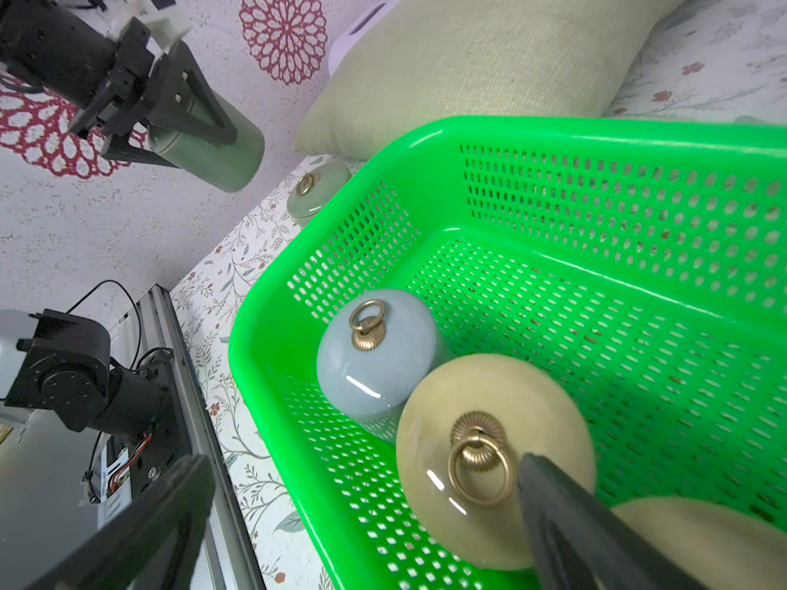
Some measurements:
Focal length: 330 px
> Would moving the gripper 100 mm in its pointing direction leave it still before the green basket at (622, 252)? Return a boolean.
True
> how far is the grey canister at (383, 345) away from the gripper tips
It's 9.6 cm.
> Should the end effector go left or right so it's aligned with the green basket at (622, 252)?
Hmm, right.
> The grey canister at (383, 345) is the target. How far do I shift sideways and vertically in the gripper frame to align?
It's 0.9 cm to the right and 2.3 cm down in the gripper's frame.
